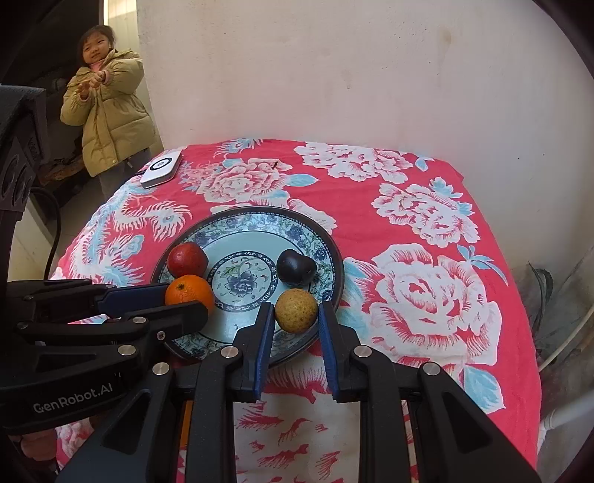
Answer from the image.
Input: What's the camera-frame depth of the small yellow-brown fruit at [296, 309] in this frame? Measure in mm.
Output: roughly 111 mm
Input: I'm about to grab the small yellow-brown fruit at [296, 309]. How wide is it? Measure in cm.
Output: roughly 2.2 cm
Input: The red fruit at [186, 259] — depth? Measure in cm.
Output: roughly 14.9 cm
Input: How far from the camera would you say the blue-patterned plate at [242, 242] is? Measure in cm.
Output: roughly 19.4 cm
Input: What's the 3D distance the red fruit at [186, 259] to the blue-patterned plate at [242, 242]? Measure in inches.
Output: roughly 2.2 in
